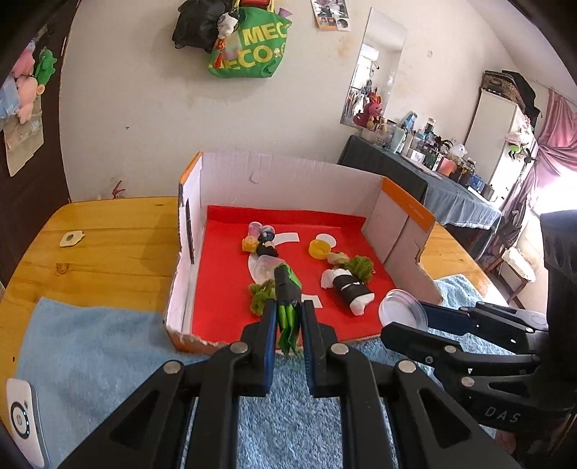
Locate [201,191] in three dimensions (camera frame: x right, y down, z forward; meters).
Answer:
(-0.119, -0.081, 0.277)

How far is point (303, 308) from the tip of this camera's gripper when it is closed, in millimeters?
22

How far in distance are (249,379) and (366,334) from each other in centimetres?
17.3

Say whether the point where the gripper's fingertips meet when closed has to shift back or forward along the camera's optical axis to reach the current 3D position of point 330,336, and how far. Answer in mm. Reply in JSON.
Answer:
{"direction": "back", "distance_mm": 42}

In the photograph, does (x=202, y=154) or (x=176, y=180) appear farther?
(x=176, y=180)

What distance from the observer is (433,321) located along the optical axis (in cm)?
13.7

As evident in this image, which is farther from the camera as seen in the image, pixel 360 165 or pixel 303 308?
pixel 360 165

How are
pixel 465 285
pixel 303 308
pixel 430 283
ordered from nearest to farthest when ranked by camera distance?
pixel 303 308 → pixel 430 283 → pixel 465 285

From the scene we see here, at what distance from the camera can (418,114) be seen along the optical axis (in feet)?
3.744

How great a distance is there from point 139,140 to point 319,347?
1321mm

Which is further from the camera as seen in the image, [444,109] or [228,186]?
[444,109]

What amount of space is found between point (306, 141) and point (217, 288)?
1185 mm

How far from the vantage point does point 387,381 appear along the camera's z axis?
63 mm

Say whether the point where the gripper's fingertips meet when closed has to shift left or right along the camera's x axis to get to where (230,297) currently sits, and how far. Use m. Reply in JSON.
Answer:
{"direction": "left", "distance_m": 0.061}

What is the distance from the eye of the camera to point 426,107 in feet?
3.639

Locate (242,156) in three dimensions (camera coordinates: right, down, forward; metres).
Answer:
(-0.061, -0.122, 0.266)

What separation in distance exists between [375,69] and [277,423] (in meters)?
1.534

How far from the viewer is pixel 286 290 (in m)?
0.121

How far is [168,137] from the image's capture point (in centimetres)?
94.6

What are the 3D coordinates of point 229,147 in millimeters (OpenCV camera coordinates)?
(-328, -565, 1091)

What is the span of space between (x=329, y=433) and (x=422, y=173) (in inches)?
42.11

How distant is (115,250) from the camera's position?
0.239m

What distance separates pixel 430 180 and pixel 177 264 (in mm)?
996

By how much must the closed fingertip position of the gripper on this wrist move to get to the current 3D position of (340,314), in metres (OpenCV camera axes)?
(0.056, 0.034, 0.098)

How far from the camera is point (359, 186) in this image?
12.60 inches

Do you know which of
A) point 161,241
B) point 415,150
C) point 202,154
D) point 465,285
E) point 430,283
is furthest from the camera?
point 415,150

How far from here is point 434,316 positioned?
136mm
